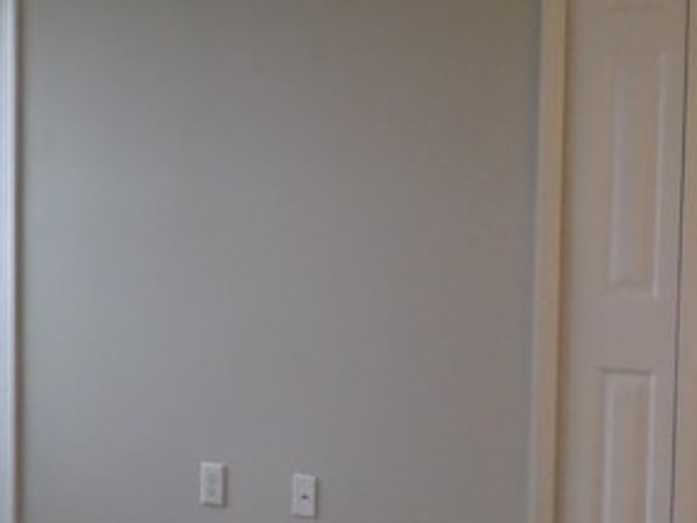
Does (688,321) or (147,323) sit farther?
(147,323)

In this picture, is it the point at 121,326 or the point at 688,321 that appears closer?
the point at 688,321

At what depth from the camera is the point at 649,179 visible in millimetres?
2922

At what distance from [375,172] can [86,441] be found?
1.24 m

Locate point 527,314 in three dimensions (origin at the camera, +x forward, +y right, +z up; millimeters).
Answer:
(3028, 457, -136)

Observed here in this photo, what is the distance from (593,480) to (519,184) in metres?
0.78

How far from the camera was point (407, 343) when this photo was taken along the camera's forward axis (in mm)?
3145

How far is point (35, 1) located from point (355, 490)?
1773 mm

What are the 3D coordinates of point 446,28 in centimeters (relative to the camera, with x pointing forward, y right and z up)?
(308, 26, 62)

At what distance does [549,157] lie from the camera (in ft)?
9.75

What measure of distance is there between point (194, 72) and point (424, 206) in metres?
0.80

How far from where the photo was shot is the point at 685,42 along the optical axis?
288cm

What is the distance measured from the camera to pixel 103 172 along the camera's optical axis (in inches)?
136

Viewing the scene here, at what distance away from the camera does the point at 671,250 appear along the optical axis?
2.91 m

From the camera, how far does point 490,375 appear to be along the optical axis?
307cm

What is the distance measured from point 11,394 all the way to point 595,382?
70.3 inches

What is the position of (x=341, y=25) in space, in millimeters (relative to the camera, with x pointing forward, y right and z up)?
(3171, -22, 646)

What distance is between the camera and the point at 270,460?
10.8ft

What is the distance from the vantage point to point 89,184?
3.48 m

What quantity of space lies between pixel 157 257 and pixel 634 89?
1.42 meters
